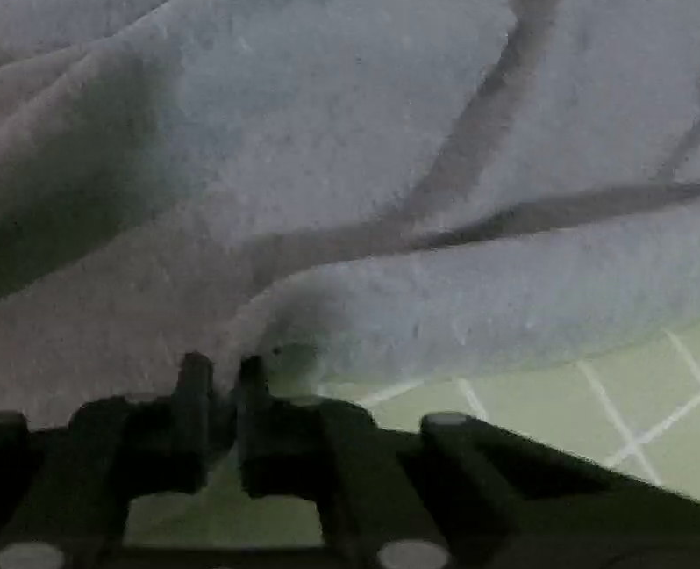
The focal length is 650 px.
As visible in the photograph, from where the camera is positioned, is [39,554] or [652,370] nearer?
[39,554]

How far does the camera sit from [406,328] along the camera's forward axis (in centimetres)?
15.2

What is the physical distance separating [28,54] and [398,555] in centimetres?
22.0

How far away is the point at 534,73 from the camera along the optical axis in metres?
0.22

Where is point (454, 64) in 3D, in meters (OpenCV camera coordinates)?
(0.040, -0.078, 0.226)

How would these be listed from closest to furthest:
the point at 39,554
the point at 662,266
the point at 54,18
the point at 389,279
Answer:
the point at 39,554, the point at 389,279, the point at 662,266, the point at 54,18

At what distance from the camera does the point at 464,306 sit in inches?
6.07

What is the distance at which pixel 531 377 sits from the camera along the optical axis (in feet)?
0.58

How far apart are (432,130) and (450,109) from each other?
0.044 feet

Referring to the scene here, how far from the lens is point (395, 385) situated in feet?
0.53

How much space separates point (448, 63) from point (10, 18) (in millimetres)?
167

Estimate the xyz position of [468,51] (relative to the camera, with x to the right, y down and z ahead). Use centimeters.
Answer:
(4.7, -8.5, 23.1)

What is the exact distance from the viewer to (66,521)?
6.0 centimetres

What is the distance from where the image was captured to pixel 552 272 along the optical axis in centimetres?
16.2

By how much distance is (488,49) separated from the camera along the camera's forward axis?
0.23 m

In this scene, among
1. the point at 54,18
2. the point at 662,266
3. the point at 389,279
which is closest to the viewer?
the point at 389,279

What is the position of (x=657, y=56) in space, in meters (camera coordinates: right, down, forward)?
(0.140, -0.094, 0.254)

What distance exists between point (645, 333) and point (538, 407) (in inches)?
1.88

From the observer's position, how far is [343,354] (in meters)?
0.15

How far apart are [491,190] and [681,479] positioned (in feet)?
0.35

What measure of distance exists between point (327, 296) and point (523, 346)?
0.06 m

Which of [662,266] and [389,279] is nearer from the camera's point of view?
[389,279]

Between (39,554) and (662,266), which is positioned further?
(662,266)
